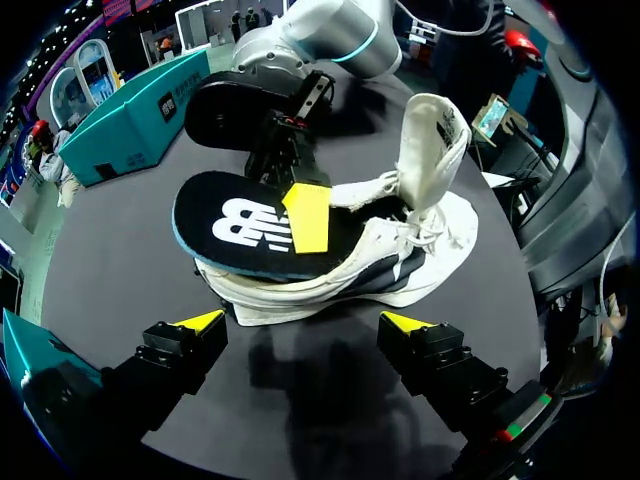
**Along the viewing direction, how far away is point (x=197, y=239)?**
Its depth is about 3.5 inches.

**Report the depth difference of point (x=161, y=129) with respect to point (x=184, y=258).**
2.7 inches, approximately.

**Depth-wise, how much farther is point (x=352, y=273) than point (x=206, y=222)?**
Point (x=352, y=273) is 0.8 inches farther back.

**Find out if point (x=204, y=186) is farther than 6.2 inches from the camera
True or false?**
false

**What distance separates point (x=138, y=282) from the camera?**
Depth: 7.7 inches.

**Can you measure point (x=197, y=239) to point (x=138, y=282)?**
I'd say 8.0 inches.

